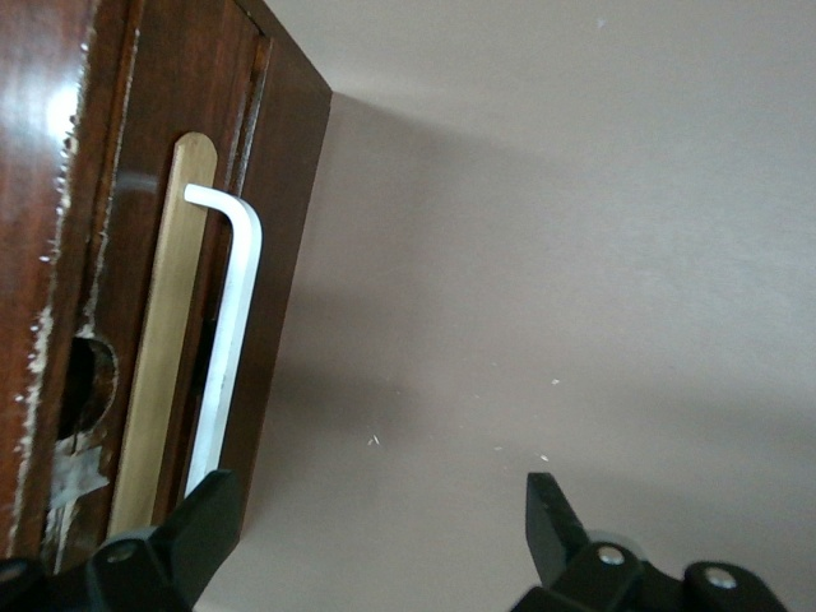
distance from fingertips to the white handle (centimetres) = 11
